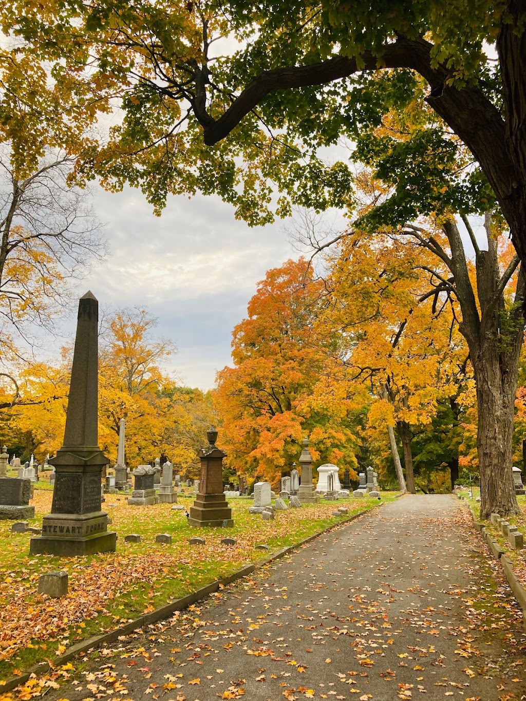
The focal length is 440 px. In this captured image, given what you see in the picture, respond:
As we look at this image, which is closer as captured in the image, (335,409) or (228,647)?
(228,647)

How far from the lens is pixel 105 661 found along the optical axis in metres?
4.19

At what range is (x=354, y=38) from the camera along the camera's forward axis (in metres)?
3.99

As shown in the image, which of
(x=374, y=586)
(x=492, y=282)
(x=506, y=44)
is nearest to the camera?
(x=506, y=44)

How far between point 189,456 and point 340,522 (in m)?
19.5

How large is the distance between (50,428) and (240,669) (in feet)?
86.6

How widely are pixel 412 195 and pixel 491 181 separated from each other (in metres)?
4.44

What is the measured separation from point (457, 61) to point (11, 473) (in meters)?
36.2

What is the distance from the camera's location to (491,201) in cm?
760

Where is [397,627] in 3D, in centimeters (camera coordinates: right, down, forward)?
(156, 322, 512)

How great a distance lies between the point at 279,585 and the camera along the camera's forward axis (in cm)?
697

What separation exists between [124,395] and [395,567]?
16.5 m

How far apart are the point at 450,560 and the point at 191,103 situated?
9.23 metres

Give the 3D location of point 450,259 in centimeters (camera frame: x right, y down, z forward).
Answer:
(562, -273, 1320)

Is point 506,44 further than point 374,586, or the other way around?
point 374,586

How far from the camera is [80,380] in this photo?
8594 millimetres

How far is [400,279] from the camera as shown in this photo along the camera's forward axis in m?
12.8

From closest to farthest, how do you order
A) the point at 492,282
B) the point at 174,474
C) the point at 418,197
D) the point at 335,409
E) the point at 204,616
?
the point at 204,616
the point at 418,197
the point at 492,282
the point at 335,409
the point at 174,474

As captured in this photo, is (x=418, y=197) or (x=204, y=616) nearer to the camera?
(x=204, y=616)

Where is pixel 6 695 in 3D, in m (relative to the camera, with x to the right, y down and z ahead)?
(-2.01, 2.70, 3.45)

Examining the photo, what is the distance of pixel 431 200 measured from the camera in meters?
8.28

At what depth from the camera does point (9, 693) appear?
349 cm

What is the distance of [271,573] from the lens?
7746 mm
